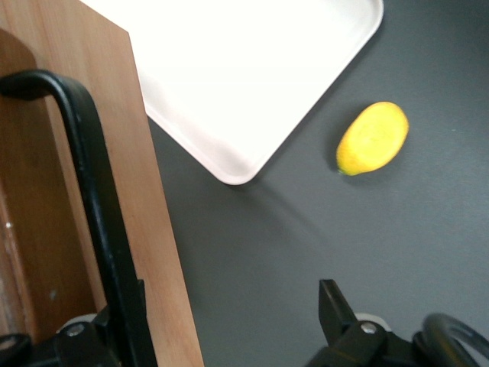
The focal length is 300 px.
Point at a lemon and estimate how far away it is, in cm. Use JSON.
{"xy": [372, 141], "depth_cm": 29.6}
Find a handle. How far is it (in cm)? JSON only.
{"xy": [31, 84], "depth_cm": 11.3}
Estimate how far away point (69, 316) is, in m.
0.127
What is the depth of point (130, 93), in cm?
19.9
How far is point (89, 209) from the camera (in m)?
0.107
